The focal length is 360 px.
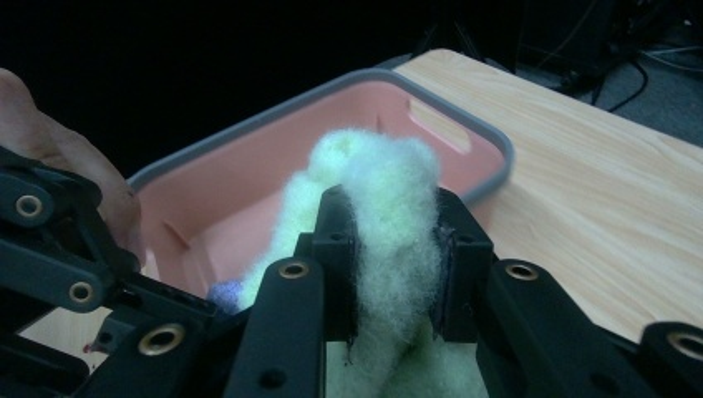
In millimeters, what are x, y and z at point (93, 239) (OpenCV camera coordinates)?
(-55, 9, 77)

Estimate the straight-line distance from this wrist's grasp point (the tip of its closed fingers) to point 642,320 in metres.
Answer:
0.239

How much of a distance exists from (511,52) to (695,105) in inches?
25.43

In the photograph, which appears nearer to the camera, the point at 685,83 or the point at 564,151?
the point at 564,151

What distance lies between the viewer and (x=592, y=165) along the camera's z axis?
34.2 centimetres

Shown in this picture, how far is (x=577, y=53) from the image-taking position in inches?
50.21

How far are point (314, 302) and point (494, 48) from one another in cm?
160.6

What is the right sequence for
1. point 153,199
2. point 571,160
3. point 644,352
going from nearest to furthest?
point 644,352
point 153,199
point 571,160

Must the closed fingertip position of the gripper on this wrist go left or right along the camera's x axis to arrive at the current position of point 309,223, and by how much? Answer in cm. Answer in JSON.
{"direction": "left", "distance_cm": 2.1}

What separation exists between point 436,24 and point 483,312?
1.477m

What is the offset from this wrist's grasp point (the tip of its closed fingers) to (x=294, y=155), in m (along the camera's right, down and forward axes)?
(-0.067, -0.051, 0.257)

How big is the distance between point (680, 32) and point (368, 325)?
207.8cm

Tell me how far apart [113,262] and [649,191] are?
0.389 meters

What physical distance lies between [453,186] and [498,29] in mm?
1290

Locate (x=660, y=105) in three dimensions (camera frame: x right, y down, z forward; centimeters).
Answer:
(111.5, -33.6, 128.7)

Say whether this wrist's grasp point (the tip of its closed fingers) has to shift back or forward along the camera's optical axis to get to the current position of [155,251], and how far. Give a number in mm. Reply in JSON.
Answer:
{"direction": "forward", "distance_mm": 183}

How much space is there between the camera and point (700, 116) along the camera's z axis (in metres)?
1.216

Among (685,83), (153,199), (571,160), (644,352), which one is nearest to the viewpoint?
(644,352)

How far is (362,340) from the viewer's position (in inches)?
3.27

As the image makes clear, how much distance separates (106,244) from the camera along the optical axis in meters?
0.079

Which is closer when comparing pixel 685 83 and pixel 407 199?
pixel 407 199

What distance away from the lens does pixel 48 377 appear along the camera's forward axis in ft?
0.323

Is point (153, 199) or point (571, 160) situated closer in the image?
point (153, 199)

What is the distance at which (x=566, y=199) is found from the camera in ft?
1.046

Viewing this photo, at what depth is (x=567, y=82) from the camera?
54.77 inches

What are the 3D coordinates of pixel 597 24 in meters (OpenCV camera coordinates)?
(0.809, -0.572, 1.171)

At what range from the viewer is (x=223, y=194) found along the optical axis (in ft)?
1.161
